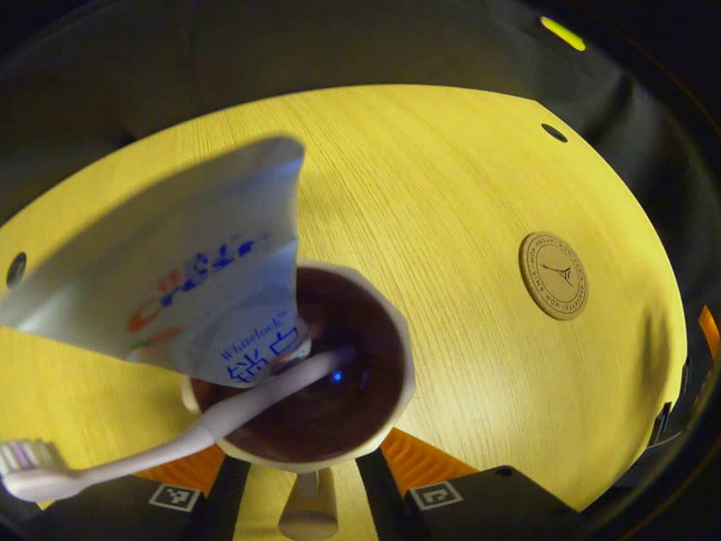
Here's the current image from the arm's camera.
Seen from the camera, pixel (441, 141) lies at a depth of 27.6 cm.
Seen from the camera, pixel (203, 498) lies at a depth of 4.7 cm.
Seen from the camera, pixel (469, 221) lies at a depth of 22.9 cm.
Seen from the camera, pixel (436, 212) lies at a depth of 22.7 cm.
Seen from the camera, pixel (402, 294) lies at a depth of 19.1 cm.
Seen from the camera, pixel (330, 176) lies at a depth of 23.1 cm.
